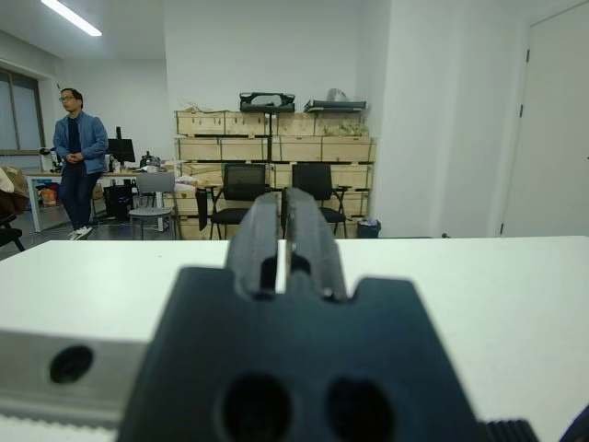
Operator: How far from the camera would you say the person at [77, 160] is? Round it. Tell me briefly.
Robot: About 2.6m.
Operator: I want to know how far point [429, 97] is from the camera. Round it. Tell me briefly.
Robot: 2.5m, roughly.
Operator: Depth reading at point [268, 157]? Round it. Tell me briefly.
Robot: Estimated at 2.9m.
Operator: For this image, is point [68, 298] less than 0.9m away from the camera?
Robot: Yes
Operator: Check whether the distance from the camera to point [223, 142] exceeds 5m.
Robot: No
Operator: How far away does point [347, 154] sit from the point where this was shot? Round it. Tell me briefly.
Robot: I'd estimate 2.8m.
Operator: What's the camera depth reading for point [573, 355]? Round it. Tell me briefly.
Robot: 0.3m.
